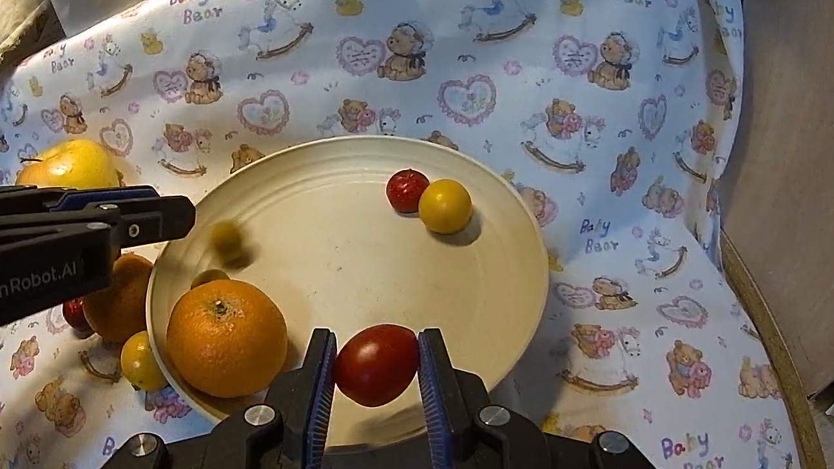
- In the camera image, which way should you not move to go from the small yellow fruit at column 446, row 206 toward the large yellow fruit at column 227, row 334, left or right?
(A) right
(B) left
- A
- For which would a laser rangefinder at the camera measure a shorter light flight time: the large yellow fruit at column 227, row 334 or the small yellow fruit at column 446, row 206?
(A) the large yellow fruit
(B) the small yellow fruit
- A
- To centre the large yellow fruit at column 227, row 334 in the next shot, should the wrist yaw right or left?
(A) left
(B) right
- A
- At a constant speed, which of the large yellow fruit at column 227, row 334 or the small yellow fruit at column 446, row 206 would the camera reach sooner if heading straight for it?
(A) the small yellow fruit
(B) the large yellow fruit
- B
